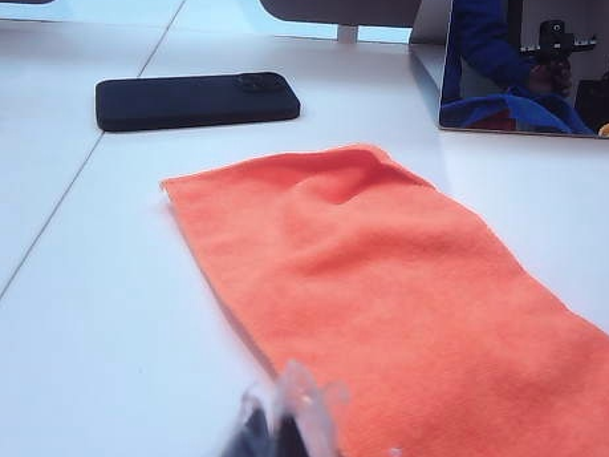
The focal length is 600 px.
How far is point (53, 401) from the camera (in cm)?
25.7
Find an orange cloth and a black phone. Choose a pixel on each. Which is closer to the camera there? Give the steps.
Orange cloth: at (492, 401), depth ~ 25.2 cm
Black phone: at (203, 100), depth ~ 50.0 cm
Depths: 25.2 < 50.0
Closer to the camera: orange cloth
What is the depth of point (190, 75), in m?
0.566
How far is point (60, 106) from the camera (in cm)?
49.2
